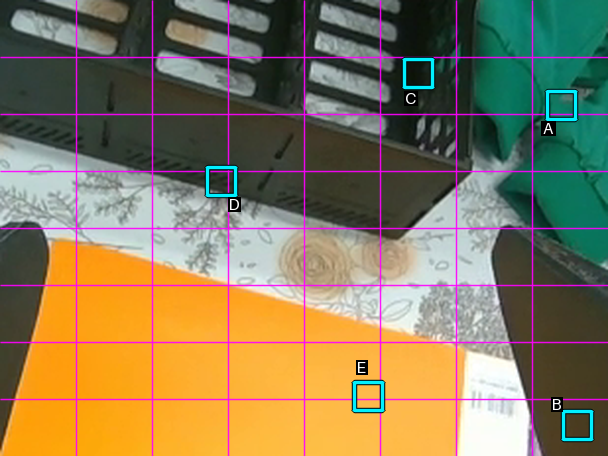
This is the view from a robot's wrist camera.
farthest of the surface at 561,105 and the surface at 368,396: surface at 561,105
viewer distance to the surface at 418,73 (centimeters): 46
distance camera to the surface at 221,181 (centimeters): 40
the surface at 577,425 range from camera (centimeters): 12
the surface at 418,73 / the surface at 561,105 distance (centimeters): 9
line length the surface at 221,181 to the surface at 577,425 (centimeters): 30
